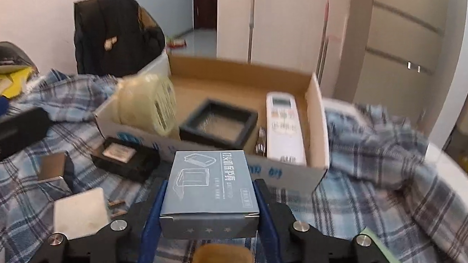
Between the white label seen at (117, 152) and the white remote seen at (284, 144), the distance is 170 mm.
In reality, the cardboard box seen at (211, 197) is 45 mm wide.
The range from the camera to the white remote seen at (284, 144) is 218 mm.
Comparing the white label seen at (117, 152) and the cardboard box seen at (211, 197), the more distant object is the white label.
